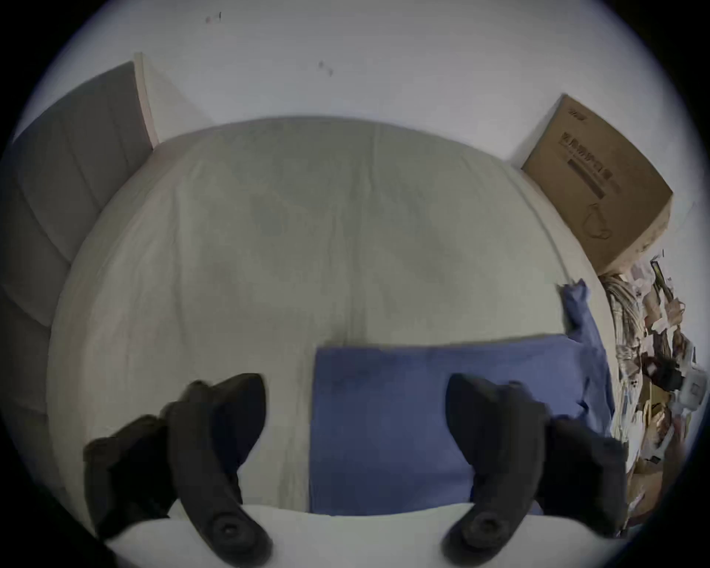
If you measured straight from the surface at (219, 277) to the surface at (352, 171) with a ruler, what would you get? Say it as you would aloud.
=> Eleven inches.
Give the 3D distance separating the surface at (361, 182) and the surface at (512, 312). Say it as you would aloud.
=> Twelve inches.
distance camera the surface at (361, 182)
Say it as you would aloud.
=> Thirteen inches.
